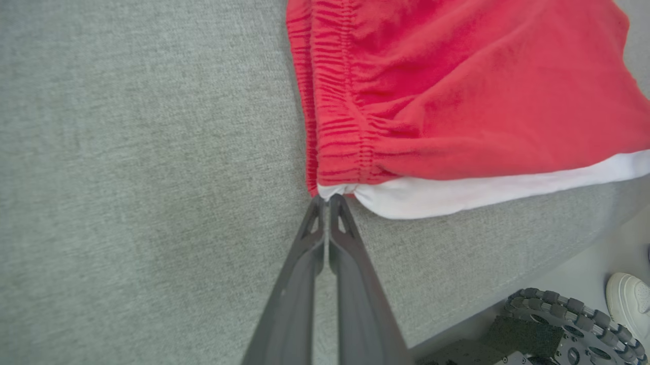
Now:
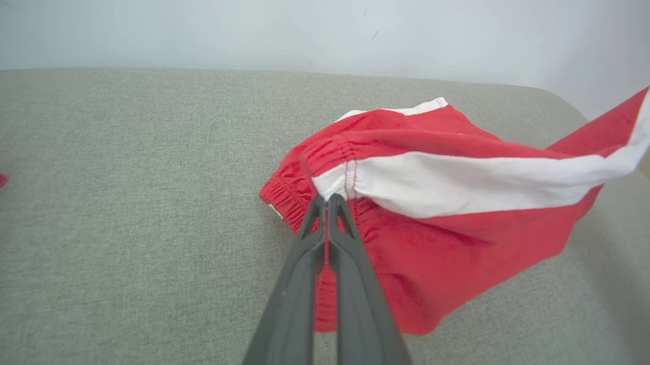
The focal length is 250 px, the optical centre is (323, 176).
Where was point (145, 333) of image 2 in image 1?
[77, 27]
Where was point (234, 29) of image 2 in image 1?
out of view
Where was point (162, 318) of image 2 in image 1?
[97, 12]
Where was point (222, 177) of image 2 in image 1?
out of view
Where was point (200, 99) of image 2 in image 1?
out of view
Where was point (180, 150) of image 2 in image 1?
out of view
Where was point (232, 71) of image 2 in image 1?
out of view
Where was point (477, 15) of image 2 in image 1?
out of view
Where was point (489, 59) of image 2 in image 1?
out of view
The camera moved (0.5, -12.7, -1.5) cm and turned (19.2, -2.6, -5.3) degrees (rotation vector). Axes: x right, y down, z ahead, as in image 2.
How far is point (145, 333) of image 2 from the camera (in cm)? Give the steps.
Match in image 1: (77, 27)
Lens distortion: too large to triangulate
Estimated depth ~ 13.8 cm
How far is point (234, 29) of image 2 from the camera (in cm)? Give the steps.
Match in image 1: out of view, so can't triangulate
Estimated depth ~ 40.2 cm
